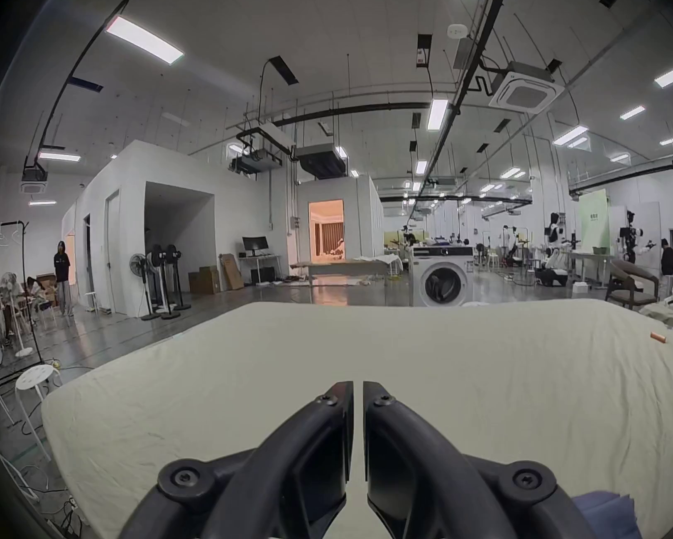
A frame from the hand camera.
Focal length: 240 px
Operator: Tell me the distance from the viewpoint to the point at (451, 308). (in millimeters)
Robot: 940mm
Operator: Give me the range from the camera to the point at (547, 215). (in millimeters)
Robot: 4888mm
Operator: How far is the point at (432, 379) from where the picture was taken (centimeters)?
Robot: 43.6cm
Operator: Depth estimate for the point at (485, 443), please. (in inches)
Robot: 9.2in
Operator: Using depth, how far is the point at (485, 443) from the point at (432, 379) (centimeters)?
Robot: 20.4cm
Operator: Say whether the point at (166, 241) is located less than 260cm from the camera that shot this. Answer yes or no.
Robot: No
